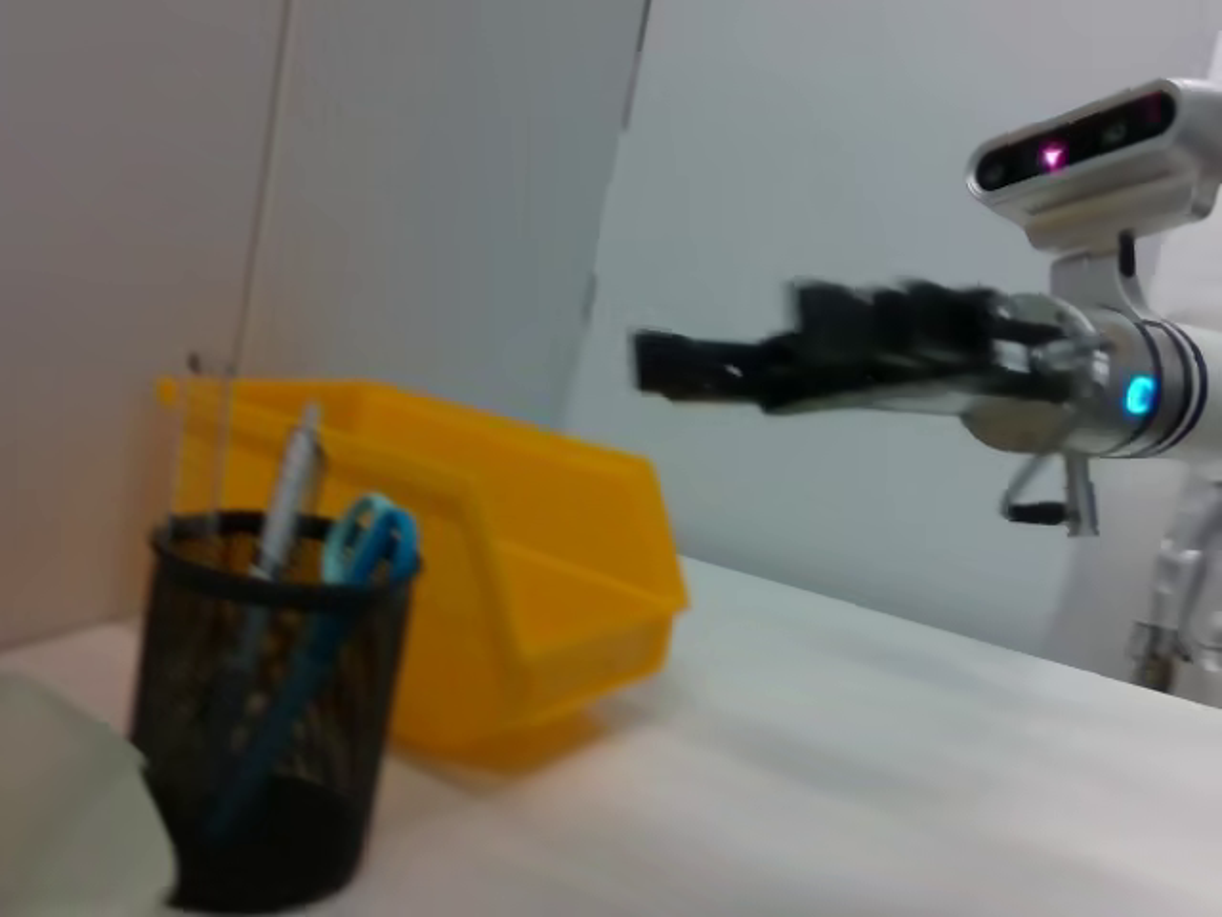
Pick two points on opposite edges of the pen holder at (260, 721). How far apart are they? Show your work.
Physical size ~ 7.5 cm
Edge pixels: (137, 701), (386, 728)
Size in the image = sqrt((386 - 137)**2 + (728 - 701)**2) = 250 px
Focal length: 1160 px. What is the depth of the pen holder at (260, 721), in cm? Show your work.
Depth = focal length * physical size / size in the image = 1160 * 7.5 / 250 = 34.8 cm
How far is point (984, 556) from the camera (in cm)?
84.4
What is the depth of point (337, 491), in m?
0.478
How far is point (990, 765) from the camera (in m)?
0.583
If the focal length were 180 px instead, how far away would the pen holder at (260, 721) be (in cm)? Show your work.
Depth = focal length * physical size / size in the image = 180 * 7.5 / 250 = 5.4 cm
